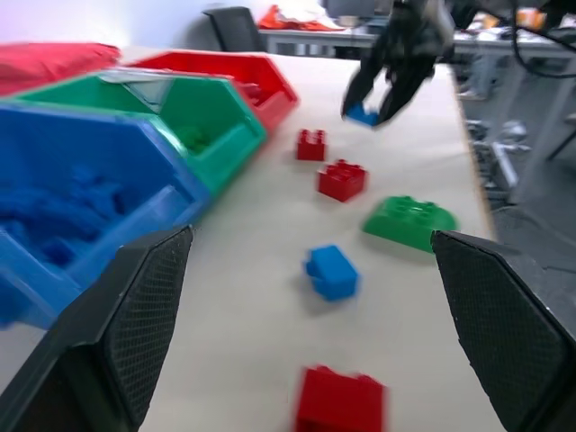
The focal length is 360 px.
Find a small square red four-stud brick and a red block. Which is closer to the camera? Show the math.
Small square red four-stud brick: at (310, 146), depth ≈ 35.2 cm
Red block: at (337, 402), depth ≈ 12.4 cm
Compare the depths: 12.4 < 35.2
Answer: red block
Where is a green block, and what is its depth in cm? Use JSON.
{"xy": [400, 220], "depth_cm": 24.5}
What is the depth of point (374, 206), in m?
0.29
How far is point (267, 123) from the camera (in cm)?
35.3
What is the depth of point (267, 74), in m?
0.42
